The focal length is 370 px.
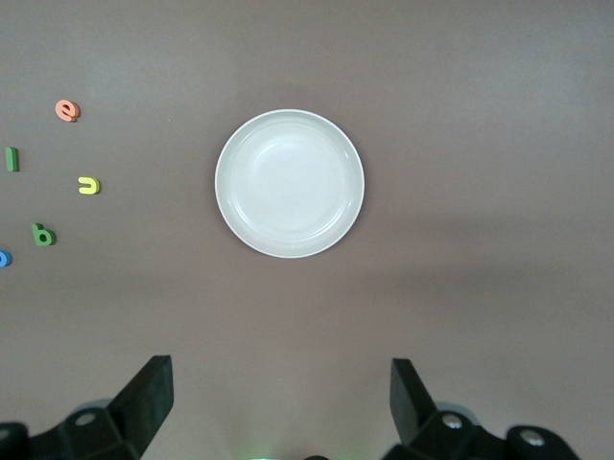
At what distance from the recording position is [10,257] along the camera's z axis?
0.539m

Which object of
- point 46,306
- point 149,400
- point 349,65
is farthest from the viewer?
point 46,306

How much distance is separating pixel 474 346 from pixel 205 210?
45.6 centimetres

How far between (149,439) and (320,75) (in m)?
0.453

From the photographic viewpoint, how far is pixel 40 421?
608 millimetres

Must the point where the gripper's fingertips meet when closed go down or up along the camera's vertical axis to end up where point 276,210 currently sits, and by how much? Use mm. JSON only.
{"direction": "up", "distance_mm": 89}

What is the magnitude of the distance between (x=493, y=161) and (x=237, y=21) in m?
0.385

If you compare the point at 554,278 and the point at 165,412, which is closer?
the point at 165,412

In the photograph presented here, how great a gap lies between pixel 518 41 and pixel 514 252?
284 millimetres

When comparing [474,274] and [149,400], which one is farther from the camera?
[474,274]

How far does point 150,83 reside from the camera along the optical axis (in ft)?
1.579

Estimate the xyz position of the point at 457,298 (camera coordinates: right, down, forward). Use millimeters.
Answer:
(222, 101, 555)

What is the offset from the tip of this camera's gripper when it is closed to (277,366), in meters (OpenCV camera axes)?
(-0.039, 0.153, 0.420)

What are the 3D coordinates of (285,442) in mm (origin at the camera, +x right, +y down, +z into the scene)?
(-40, 355, 620)

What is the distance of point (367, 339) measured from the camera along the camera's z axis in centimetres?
57.2

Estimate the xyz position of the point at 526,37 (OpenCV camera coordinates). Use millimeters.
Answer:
(277, -248, 470)

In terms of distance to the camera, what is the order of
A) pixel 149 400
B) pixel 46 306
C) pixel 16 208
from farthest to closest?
pixel 46 306
pixel 16 208
pixel 149 400

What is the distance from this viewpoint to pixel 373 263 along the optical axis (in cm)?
54.2

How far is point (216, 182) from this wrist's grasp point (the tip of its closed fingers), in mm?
367

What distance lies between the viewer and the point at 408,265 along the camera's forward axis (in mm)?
543

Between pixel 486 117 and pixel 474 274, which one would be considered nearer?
pixel 486 117

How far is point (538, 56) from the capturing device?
0.475m

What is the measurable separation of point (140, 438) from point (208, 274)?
435 millimetres

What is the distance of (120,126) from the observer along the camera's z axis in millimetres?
494

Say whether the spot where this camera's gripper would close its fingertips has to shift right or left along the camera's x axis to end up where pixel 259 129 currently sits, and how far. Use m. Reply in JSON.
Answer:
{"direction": "left", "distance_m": 0.054}

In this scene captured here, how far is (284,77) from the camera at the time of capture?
0.480 metres

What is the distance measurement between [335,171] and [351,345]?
0.886ft
